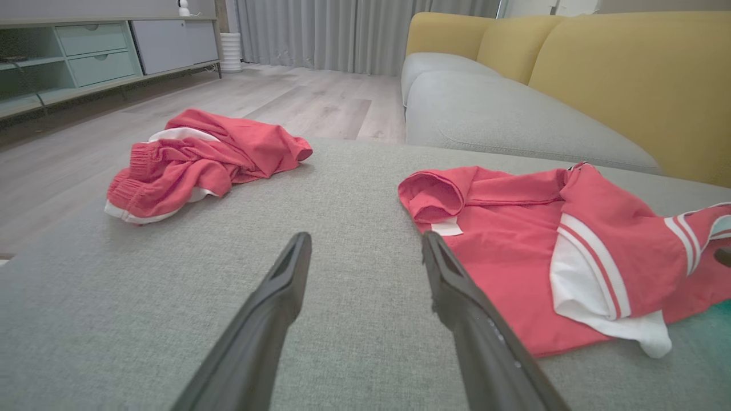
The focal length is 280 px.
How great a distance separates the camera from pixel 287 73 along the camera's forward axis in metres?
3.072

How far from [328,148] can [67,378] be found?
35.3 cm

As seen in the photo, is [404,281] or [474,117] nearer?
[404,281]

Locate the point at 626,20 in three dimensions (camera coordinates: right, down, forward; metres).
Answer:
(0.864, -0.658, 0.864)

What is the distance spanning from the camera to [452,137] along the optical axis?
2.087ft

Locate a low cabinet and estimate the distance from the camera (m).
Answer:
(68, 56), 1.306 m

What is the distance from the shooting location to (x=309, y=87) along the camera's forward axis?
255.7 cm

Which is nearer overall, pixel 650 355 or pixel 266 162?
pixel 650 355

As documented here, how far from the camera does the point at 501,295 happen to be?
0.650 feet

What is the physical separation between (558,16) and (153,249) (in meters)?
1.925

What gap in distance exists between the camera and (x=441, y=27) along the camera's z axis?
7.884 feet

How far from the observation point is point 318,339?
0.175 meters

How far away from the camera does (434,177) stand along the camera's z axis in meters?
0.263

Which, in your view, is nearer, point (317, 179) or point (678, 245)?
point (678, 245)

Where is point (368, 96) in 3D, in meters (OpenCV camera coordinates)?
(0.025, -1.063, 2.419)

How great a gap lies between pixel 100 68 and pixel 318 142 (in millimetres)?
1903

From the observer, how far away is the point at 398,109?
2.135m

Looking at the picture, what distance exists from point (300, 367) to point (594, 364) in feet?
0.601
